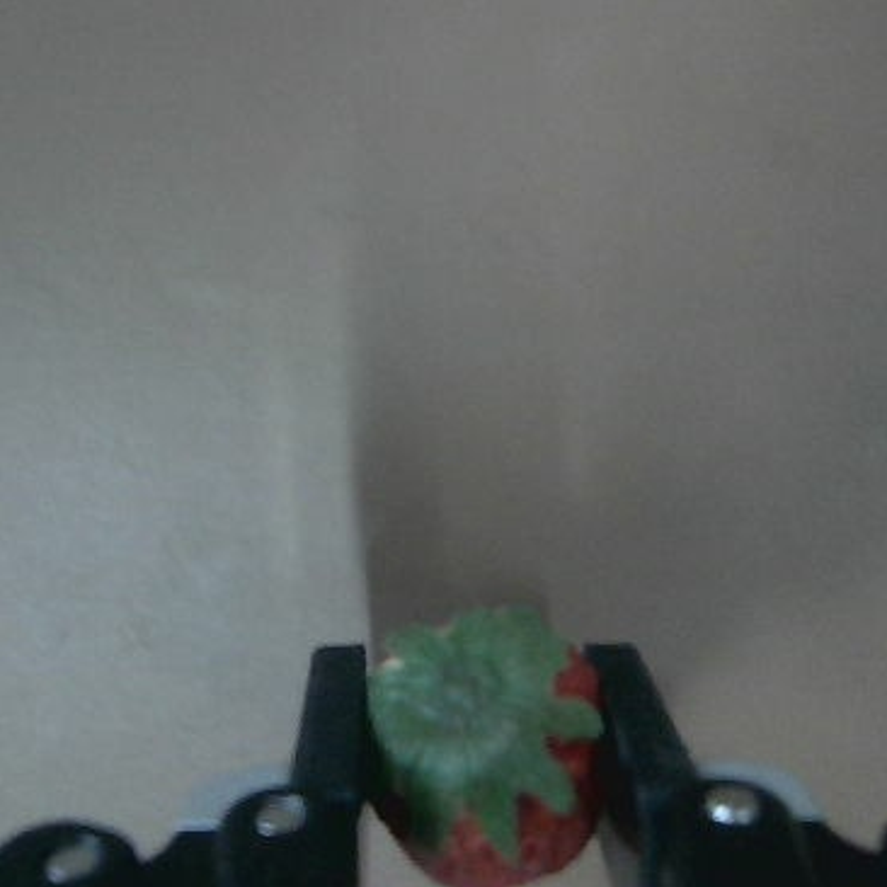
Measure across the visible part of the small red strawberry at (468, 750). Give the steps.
Actual span ≈ 2.5 cm
Edge pixels: (382, 757), (593, 741)
Span in pixels = √((593 − 382)² + (757 − 741)²) = 212 px
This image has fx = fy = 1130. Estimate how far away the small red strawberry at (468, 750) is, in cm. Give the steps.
Distance from the camera = focal length × actual span ÷ span in pixels = 1130 × 2.5 ÷ 212 = 13.3 cm
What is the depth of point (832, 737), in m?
0.16
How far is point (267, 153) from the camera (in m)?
0.15
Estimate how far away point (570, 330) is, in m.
0.15
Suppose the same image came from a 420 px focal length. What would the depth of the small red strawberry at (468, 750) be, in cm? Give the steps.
Distance from the camera = focal length × actual span ÷ span in pixels = 420 × 2.5 ÷ 212 = 5.0 cm
